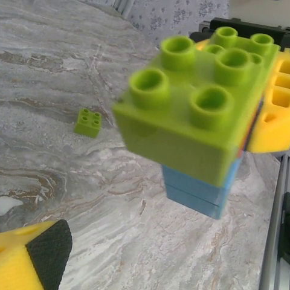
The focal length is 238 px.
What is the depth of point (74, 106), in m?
0.362
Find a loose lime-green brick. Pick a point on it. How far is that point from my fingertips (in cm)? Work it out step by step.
Where the fingertips would meet: pixel (182, 234), depth ≈ 9.3 cm
Loose lime-green brick: pixel (88, 122), depth ≈ 32.9 cm
Forward = object depth - fingertip depth = 32.9 - 9.3 = 23.6 cm
Right of the fingertips ≈ -12.8 cm
Down from the fingertips ≈ -6.6 cm
Distance = √(forward² + right² + down²) = √(23.6² + (-12.8)² + (-6.6)²) = 27.6 cm
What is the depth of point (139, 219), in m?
0.298
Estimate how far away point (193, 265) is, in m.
0.299
